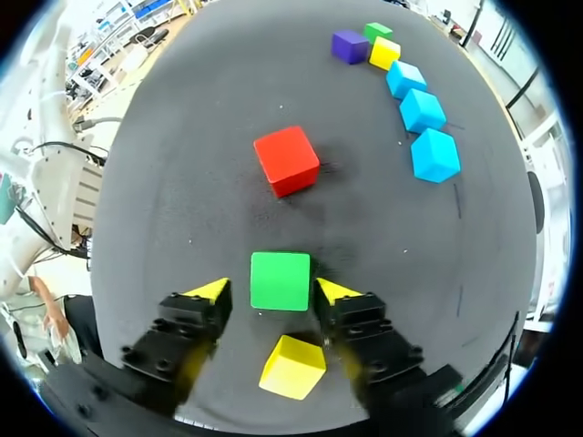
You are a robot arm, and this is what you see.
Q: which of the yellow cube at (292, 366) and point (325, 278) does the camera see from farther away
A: Depth comparison of the yellow cube at (292, 366) and point (325, 278): the farther is point (325, 278).
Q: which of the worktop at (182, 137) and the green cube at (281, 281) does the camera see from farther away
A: Depth comparison of the worktop at (182, 137) and the green cube at (281, 281): the farther is the worktop.
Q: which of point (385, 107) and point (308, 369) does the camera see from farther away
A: Depth comparison of point (385, 107) and point (308, 369): the farther is point (385, 107).
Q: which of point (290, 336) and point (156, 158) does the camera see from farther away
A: Depth comparison of point (290, 336) and point (156, 158): the farther is point (156, 158).
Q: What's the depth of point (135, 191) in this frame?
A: The scene depth at point (135, 191) is 14.6 centimeters.
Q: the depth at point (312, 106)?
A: The camera is separated from point (312, 106) by 14.3 centimeters.
